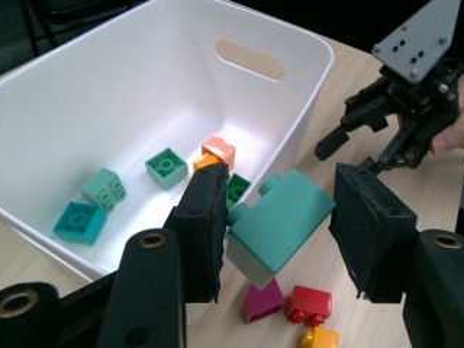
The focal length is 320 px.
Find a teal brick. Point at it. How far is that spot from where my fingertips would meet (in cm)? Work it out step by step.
Where the fingertips would meet: pixel (281, 195), depth: about 11.4 cm
Teal brick: pixel (105, 192), depth: about 29.4 cm
Ahead = object depth - fingertip depth = 29.4 - 11.4 = 18.0 cm
Right of the fingertips: about -15.0 cm
Down from the fingertips: about 0.9 cm
Total distance = sqrt(ahead^2 + right^2 + down^2) = sqrt(18.0^2 + (-15.0)^2 + 0.9^2) = 23.4 cm
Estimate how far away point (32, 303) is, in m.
0.054
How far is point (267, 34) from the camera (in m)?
0.305
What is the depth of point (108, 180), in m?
0.299
